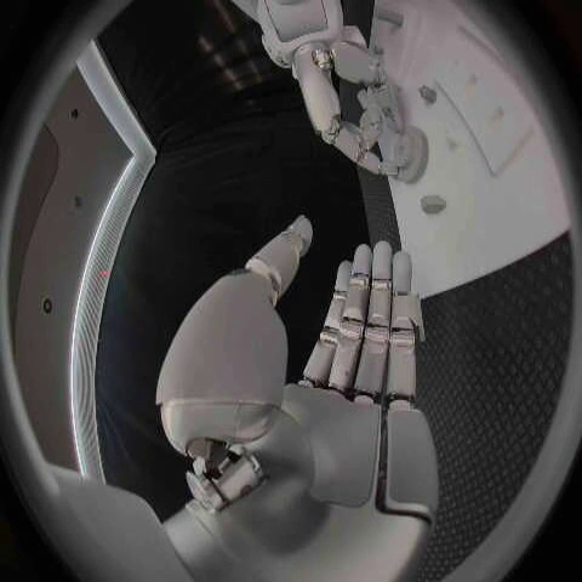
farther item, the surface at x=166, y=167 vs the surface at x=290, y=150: The surface at x=166, y=167.
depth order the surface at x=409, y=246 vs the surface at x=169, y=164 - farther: The surface at x=169, y=164.
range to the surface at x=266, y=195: 32.7 in.
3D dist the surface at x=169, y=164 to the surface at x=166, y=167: 1.4 in.
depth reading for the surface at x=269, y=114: 41.2 in.
